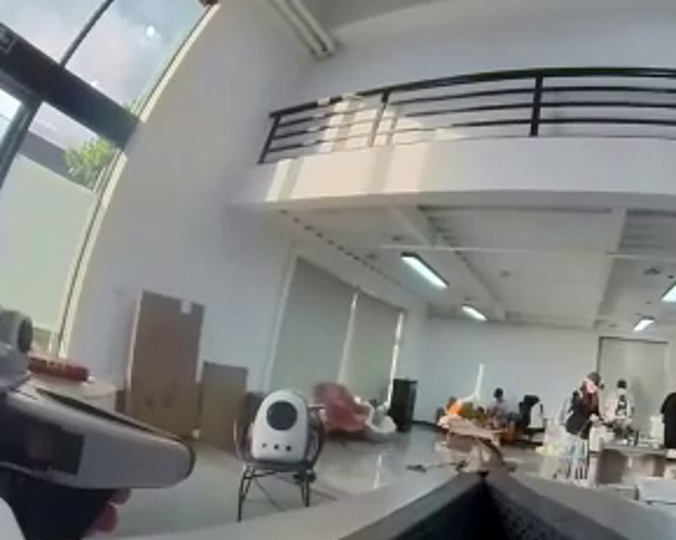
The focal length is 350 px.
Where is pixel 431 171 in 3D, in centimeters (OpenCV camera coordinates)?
(66.9, -75.6, 259.6)

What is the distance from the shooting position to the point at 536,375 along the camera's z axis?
5.13 meters

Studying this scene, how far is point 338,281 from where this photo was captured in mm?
5575

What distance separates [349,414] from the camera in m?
5.25

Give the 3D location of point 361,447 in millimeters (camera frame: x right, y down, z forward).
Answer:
(207, 2517, 4803)

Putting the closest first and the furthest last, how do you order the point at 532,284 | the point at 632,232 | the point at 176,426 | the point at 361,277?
the point at 632,232
the point at 176,426
the point at 532,284
the point at 361,277

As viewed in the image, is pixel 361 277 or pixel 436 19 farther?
pixel 361 277

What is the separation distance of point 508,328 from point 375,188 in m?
4.30

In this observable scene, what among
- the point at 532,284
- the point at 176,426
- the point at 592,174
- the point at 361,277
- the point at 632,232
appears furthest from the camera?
the point at 361,277

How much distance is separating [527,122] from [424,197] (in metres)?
1.03

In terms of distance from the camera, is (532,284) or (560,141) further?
(532,284)

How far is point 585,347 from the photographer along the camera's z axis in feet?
15.54

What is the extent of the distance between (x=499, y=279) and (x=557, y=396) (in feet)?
7.83

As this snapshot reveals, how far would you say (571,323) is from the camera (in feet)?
16.53

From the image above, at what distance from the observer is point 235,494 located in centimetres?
240.5

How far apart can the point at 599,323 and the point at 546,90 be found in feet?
14.16

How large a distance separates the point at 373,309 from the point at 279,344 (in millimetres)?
2042

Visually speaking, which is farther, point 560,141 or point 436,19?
point 436,19

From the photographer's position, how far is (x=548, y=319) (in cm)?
528.8

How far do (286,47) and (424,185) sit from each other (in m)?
3.08

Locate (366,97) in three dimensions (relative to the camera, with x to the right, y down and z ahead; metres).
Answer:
(0.198, -1.749, 3.513)

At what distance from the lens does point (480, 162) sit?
2.37 m

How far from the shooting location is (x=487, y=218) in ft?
10.27
